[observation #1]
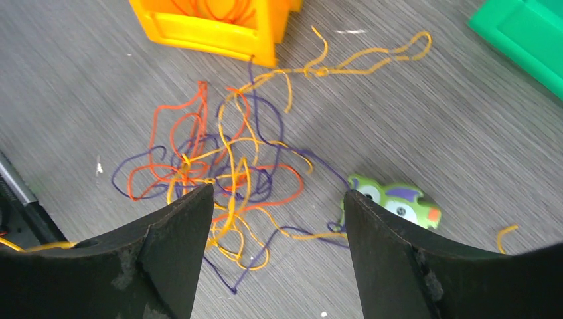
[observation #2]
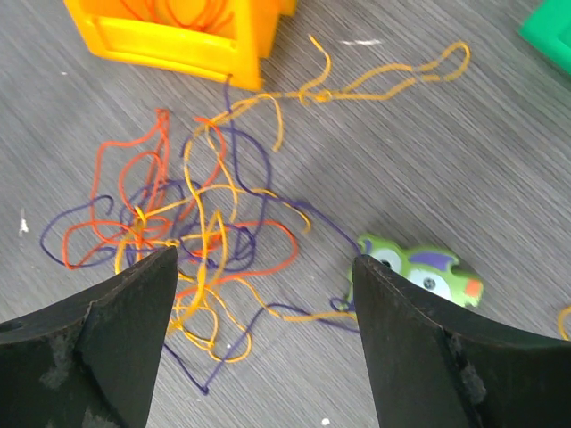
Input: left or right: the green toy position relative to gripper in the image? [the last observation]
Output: right
